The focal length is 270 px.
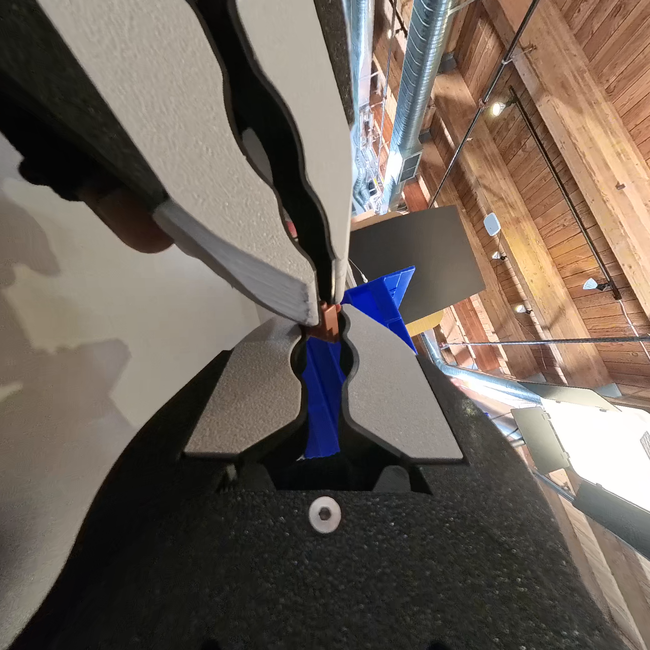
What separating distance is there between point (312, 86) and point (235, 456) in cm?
9.9

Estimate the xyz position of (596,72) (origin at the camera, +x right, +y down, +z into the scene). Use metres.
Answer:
(2.124, -1.978, 2.134)

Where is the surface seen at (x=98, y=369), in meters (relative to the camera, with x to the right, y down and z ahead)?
(-0.104, 0.020, 0.125)

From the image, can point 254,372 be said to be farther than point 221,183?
Yes

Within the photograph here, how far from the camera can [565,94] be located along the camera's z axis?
7.049ft

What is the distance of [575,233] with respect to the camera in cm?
283.9

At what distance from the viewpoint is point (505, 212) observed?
3.344m

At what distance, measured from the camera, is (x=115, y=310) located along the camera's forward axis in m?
0.147

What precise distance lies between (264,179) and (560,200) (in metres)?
3.957

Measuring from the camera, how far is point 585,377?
3.106 m

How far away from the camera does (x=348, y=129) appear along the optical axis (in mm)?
85

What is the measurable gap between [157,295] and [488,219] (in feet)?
13.442

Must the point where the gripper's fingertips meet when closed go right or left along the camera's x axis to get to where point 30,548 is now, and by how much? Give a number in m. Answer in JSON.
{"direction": "left", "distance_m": 0.089}

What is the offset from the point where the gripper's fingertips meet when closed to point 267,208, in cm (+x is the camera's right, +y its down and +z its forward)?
(-1.4, -2.1, -7.4)

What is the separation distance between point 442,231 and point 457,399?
2.787ft

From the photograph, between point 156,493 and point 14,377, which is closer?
point 156,493

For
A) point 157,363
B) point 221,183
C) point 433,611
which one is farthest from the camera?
point 157,363

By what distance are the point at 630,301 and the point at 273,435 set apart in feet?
12.500

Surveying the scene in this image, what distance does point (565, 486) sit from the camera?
4.377 meters

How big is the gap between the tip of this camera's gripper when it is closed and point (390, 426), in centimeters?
8.3

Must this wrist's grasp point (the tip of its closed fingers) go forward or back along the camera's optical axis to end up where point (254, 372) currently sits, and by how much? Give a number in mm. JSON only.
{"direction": "back", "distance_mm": 59}

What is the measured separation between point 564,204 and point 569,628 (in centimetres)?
394.1

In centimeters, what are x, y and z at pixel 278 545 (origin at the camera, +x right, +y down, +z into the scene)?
(-0.8, 3.7, 4.6)

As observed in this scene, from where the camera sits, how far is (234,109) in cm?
8.1

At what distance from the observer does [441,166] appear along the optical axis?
15.403 feet

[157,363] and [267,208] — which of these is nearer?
[267,208]

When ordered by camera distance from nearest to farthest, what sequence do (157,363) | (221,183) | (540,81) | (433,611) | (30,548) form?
1. (433,611)
2. (221,183)
3. (30,548)
4. (157,363)
5. (540,81)
